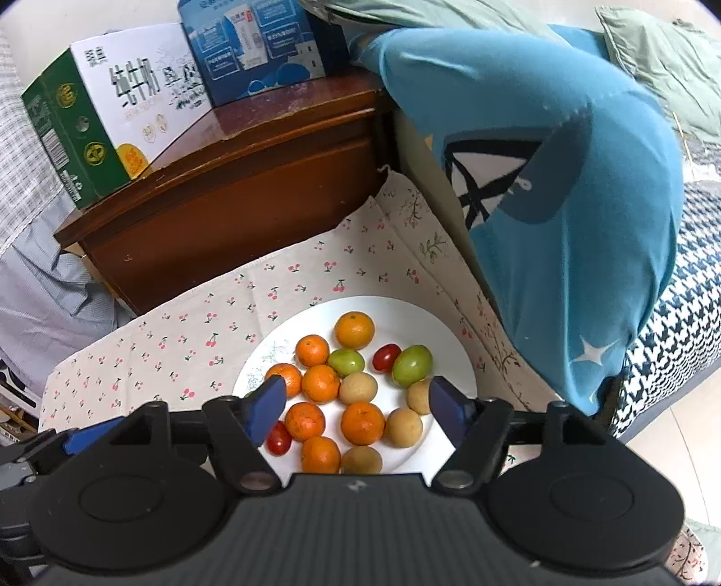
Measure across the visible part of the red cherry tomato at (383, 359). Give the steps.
Real size ~ 2.6 cm
Endpoints: (377, 370), (393, 343)
Size in pixels = sqrt((393 - 377)**2 + (370 - 343)**2) = 31 px
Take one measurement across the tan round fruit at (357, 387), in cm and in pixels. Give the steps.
Real size ~ 3.0 cm
Endpoints: (339, 390), (377, 385)
Size in pixels = sqrt((377 - 339)**2 + (390 - 385)**2) = 38 px
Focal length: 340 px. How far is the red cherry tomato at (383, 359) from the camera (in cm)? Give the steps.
Distance = focal length * real size / size in pixels = 340 * 2.6 / 31 = 28.5 cm
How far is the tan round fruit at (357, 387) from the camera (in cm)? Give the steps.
Distance = focal length * real size / size in pixels = 340 * 3.0 / 38 = 26.8 cm
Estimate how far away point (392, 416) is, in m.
0.228
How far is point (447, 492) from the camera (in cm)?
5.4
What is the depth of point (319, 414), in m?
0.245
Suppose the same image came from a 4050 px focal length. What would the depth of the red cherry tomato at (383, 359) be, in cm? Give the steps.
Distance = focal length * real size / size in pixels = 4050 * 2.6 / 31 = 339.7 cm
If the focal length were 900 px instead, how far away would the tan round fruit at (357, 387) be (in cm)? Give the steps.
Distance = focal length * real size / size in pixels = 900 * 3.0 / 38 = 71.1 cm
